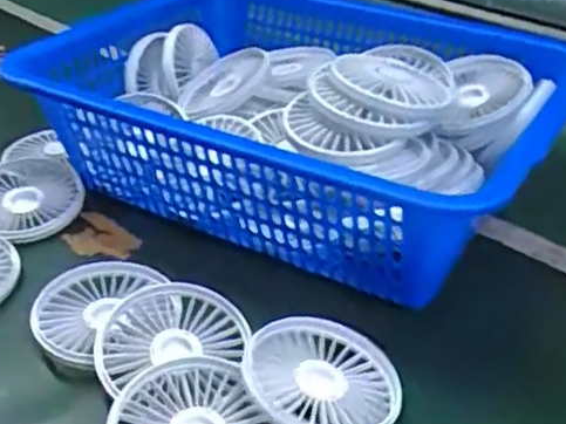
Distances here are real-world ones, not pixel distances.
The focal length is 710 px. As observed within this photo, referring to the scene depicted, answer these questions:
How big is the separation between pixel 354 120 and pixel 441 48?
0.19 meters

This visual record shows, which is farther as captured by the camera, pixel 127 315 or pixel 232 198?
pixel 232 198

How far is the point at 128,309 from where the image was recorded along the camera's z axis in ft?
1.43

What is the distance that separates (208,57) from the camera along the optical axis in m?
0.67

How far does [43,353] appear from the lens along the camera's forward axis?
424 mm

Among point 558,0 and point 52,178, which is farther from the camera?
point 558,0

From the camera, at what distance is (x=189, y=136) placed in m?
0.43

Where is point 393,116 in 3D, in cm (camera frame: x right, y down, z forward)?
(7.4, -6.4, 47.4)

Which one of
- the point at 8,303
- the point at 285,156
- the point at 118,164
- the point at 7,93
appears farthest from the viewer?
the point at 7,93

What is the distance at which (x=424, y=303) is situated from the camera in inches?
17.98

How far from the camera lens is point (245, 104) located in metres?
0.59

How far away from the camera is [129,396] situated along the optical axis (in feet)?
1.25

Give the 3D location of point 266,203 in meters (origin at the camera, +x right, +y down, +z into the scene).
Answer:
(-0.011, -0.006, 0.470)

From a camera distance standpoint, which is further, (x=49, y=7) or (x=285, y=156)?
(x=49, y=7)

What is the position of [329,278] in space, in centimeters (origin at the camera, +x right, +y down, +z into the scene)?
(3.2, 4.5, 48.6)

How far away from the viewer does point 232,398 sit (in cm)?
39.9

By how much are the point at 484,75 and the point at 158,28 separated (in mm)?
292

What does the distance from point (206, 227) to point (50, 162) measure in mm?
146

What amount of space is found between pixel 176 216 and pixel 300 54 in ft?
0.73

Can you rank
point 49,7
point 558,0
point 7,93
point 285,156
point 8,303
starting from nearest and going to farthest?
point 285,156 < point 8,303 < point 7,93 < point 558,0 < point 49,7

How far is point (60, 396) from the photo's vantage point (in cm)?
40.5

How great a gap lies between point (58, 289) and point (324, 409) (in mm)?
197

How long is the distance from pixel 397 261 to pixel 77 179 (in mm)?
269
